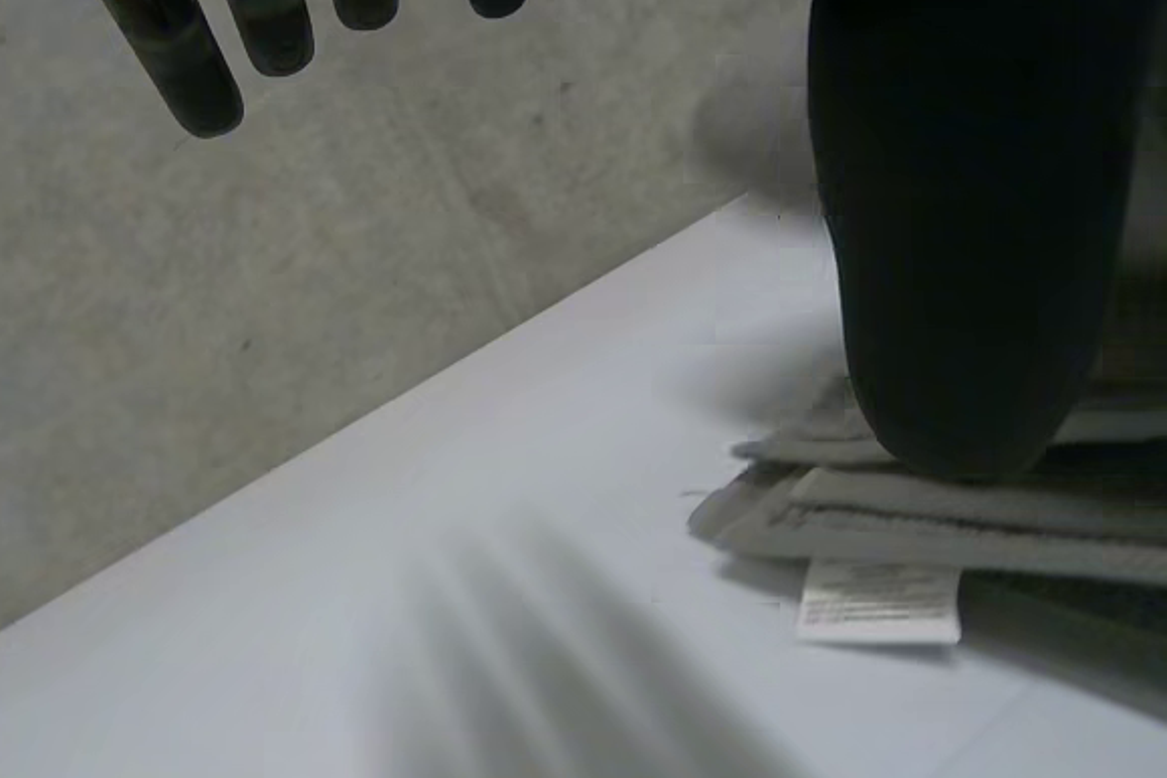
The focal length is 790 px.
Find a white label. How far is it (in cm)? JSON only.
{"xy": [879, 599], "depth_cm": 21.2}
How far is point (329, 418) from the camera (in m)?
0.664
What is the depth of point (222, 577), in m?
0.479
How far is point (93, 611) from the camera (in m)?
0.537
